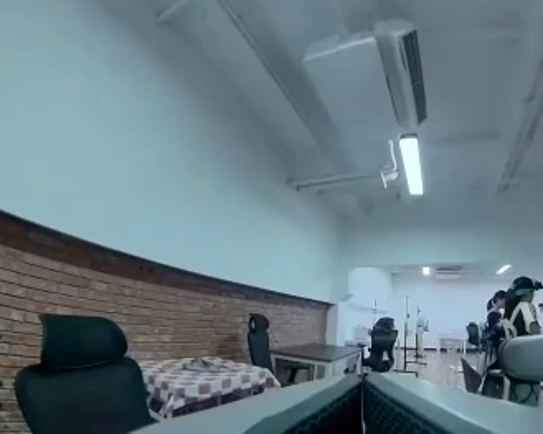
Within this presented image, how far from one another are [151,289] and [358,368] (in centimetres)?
284.8

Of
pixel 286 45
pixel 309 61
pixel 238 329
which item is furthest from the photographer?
pixel 238 329

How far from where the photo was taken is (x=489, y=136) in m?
2.25

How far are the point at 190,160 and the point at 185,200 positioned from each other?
30.3cm

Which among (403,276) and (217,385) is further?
(403,276)

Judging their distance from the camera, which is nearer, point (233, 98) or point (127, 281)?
point (127, 281)

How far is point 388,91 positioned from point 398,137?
1.896ft

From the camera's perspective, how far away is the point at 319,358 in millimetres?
2250

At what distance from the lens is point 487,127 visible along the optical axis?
2.17 meters

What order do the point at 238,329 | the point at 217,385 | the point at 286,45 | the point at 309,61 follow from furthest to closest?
the point at 238,329
the point at 286,45
the point at 309,61
the point at 217,385

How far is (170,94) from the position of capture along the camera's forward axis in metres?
1.83

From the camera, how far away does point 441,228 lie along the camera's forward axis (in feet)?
11.16

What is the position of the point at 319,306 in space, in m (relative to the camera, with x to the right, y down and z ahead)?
(0.707, 1.409, 3.736)

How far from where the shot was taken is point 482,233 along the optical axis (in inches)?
116.58

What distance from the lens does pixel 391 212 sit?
13.210 feet

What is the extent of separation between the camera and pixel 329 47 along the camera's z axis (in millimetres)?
1497

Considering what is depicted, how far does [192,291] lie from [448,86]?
9.828ft

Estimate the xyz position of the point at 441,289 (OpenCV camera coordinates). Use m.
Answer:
(4.129, 1.751, 4.960)

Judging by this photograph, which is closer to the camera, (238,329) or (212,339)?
(212,339)

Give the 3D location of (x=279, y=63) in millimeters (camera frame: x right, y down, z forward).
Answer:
(3, -1343, 2116)

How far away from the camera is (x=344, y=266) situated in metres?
4.16

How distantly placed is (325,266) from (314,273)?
0.43 meters

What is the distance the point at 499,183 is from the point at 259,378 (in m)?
4.25
